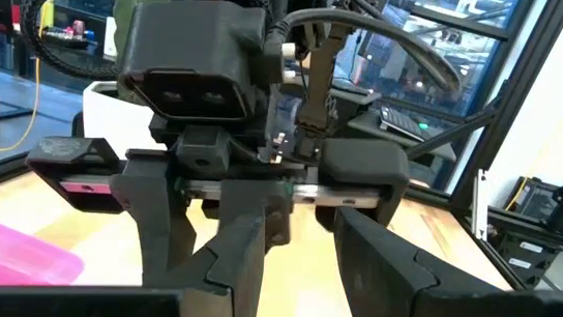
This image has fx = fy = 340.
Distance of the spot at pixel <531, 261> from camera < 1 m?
yes

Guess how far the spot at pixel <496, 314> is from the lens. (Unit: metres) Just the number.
0.040

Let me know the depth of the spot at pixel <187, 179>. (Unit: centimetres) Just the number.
16.9

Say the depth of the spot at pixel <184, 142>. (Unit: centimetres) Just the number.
15.2

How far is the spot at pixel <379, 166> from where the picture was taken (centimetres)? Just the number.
14.7

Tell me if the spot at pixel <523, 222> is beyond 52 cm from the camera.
yes

